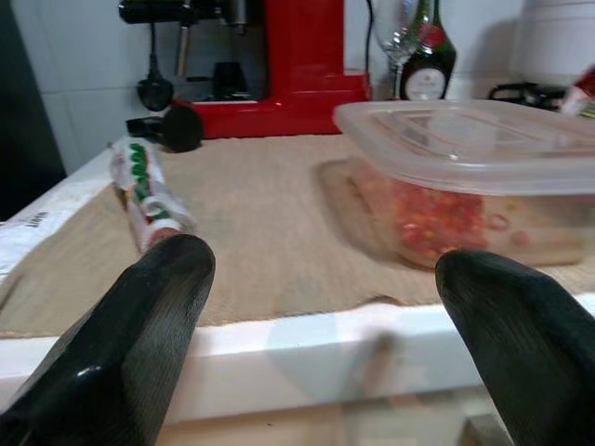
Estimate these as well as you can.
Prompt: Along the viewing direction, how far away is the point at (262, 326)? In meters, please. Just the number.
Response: 0.160

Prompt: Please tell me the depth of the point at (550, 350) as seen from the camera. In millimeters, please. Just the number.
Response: 62

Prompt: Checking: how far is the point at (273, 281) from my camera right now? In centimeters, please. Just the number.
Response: 18.9

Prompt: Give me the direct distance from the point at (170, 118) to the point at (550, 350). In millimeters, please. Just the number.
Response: 412

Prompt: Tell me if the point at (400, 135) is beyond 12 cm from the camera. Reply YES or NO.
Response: YES

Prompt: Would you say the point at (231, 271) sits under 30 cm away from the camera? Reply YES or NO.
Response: YES

